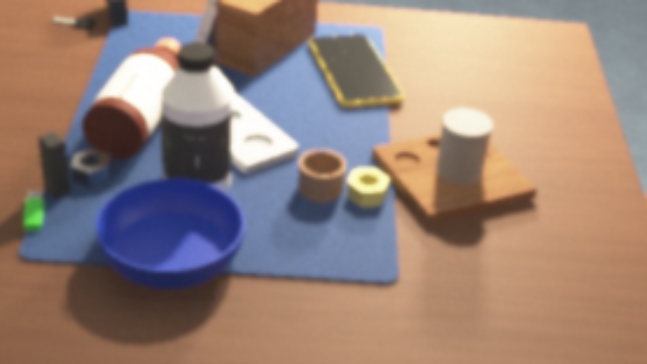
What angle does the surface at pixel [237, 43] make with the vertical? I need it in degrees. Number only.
0
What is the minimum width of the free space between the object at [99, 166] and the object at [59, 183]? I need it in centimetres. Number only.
1.0
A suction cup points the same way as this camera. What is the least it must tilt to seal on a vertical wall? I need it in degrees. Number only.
36
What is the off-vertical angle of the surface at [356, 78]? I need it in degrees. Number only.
90
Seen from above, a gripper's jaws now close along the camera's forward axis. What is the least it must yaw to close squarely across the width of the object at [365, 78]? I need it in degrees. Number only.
75
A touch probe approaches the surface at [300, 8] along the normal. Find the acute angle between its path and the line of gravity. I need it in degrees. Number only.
90
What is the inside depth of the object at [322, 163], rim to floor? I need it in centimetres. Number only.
2.3
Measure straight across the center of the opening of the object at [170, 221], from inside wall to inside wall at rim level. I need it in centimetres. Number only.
11.3
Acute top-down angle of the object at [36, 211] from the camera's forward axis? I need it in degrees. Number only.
14
